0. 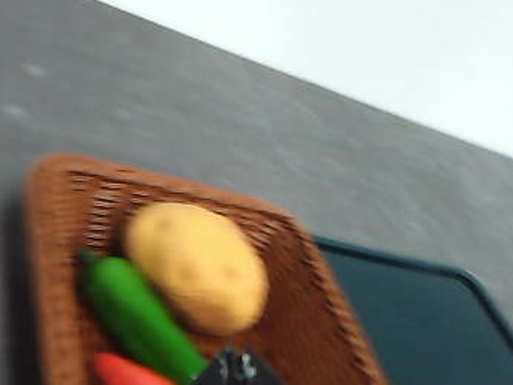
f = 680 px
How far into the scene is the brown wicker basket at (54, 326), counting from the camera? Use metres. 0.289 m
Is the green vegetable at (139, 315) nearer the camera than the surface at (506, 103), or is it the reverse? The green vegetable at (139, 315)
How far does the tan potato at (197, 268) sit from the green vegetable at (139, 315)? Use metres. 0.043 m
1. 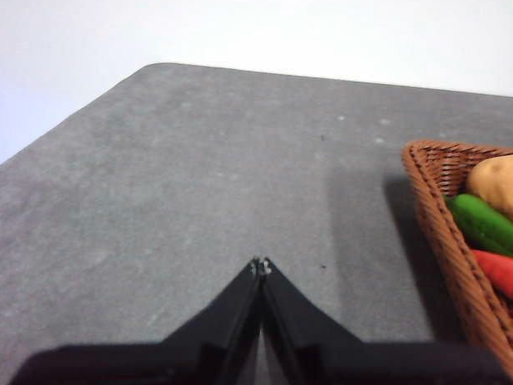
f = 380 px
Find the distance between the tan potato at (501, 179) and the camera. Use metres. 0.324 m
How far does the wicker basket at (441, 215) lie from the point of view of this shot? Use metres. 0.265 m
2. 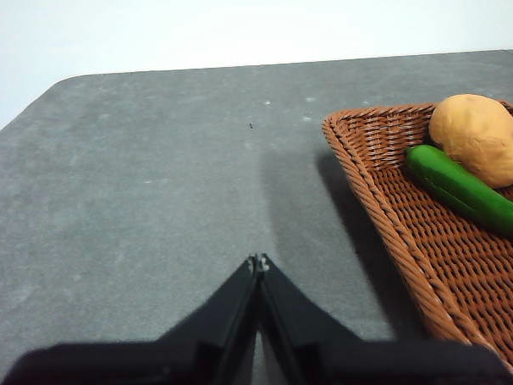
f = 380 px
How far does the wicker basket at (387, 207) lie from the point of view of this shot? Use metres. 0.242 m
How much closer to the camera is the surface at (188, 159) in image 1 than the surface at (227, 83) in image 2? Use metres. 0.225 m
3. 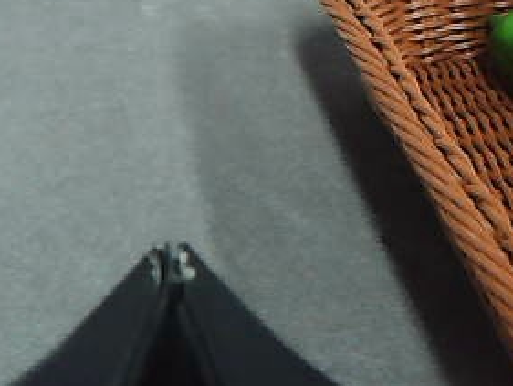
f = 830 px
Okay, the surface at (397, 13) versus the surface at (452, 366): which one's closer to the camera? The surface at (452, 366)
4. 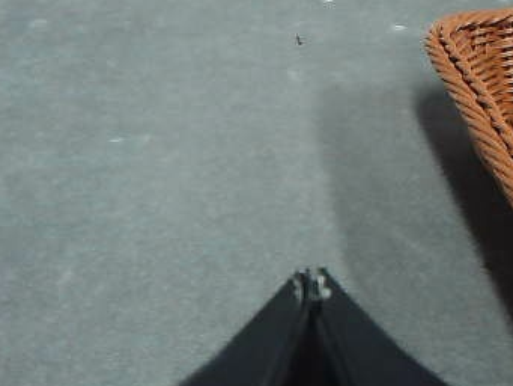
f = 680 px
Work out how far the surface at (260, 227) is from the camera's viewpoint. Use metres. 0.331 m
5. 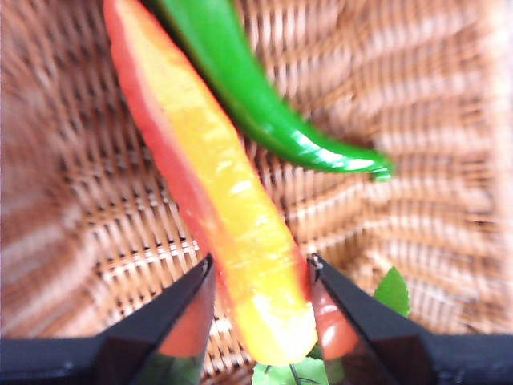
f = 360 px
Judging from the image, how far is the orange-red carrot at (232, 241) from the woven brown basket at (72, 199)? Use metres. 0.073 m
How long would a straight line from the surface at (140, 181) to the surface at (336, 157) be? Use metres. 0.083 m
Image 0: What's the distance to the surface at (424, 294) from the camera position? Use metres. 0.611 m
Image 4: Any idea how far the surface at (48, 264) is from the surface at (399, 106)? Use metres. 0.220 m
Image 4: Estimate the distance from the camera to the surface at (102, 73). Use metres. 0.482 m
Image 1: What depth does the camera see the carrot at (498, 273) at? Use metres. 0.272 m
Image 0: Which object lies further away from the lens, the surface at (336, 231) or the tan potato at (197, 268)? The surface at (336, 231)
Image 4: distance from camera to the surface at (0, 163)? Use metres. 0.397 m
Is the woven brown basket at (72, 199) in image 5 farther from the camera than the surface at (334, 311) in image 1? No
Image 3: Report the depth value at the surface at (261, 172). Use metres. 0.339 m
